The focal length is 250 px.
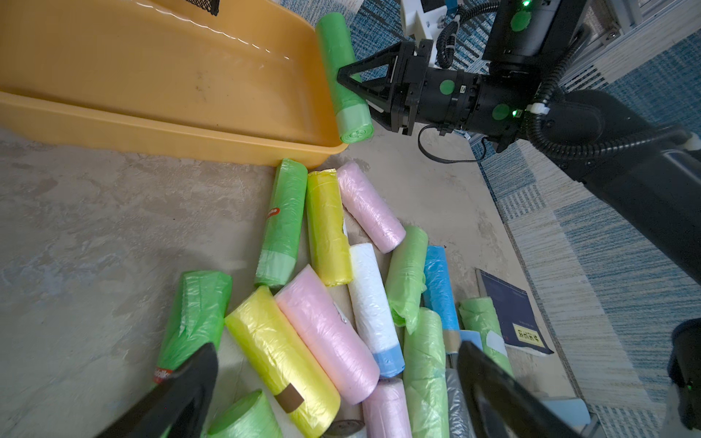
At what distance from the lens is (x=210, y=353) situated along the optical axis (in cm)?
8.9

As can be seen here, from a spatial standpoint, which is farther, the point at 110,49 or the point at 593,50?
the point at 593,50

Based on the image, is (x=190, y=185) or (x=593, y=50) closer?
(x=190, y=185)

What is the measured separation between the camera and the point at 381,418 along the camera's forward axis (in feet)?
0.819

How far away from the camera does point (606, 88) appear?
57.6 cm

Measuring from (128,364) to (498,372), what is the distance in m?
0.249

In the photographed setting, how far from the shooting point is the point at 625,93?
0.552m

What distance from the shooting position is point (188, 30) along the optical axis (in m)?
0.340

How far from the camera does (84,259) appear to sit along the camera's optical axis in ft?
0.647

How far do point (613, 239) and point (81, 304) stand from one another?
0.888 metres

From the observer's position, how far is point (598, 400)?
552 mm

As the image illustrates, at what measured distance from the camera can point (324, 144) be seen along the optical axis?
14.83 inches

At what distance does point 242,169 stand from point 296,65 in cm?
22.0

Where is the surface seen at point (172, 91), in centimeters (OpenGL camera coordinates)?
(-20.1, 13.8, -29.8)

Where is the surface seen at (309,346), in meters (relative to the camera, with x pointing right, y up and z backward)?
(-0.028, -0.122, -0.237)

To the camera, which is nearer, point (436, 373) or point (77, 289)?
point (77, 289)

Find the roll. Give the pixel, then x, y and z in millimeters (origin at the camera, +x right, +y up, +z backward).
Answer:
(337, 51), at (-2, 186, -303)

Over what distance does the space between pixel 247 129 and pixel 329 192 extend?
0.140m
